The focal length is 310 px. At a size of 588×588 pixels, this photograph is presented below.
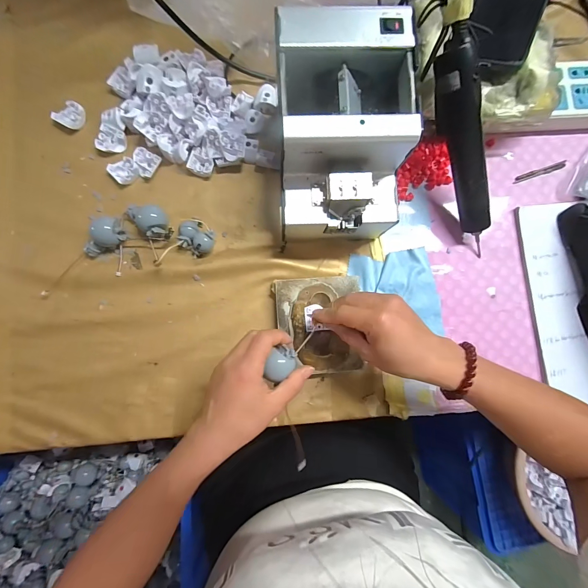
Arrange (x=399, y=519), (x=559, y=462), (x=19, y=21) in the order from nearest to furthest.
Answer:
(x=399, y=519), (x=559, y=462), (x=19, y=21)

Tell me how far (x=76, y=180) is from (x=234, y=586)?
46.9 centimetres

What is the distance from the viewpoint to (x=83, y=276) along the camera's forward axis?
1.299 ft

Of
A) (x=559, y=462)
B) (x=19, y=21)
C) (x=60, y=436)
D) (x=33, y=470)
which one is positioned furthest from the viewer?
(x=33, y=470)

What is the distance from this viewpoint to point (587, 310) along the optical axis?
1.371ft

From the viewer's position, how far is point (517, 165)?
44.6 centimetres

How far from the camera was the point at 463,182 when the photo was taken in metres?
0.37

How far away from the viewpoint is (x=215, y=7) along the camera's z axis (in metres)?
0.41

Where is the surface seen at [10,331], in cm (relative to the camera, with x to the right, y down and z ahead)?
(-35.3, 4.7, 38.6)

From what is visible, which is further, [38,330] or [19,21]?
[19,21]

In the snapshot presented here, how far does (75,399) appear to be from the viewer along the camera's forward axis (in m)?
0.38

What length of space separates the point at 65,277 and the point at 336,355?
1.163 ft

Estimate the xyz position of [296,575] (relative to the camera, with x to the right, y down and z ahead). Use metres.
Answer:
(0.002, 0.189, 0.207)

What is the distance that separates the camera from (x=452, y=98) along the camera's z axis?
0.33 metres

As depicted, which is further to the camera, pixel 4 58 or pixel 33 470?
pixel 33 470

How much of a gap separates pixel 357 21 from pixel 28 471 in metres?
0.89

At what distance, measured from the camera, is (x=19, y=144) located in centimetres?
40.6

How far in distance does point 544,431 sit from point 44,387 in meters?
0.54

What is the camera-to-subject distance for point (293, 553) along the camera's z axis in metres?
0.22

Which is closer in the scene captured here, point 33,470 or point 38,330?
point 38,330

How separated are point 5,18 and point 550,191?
0.80 m

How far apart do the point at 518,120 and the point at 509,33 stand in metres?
0.10

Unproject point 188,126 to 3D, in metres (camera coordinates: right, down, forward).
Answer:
(-0.138, -0.220, 0.405)
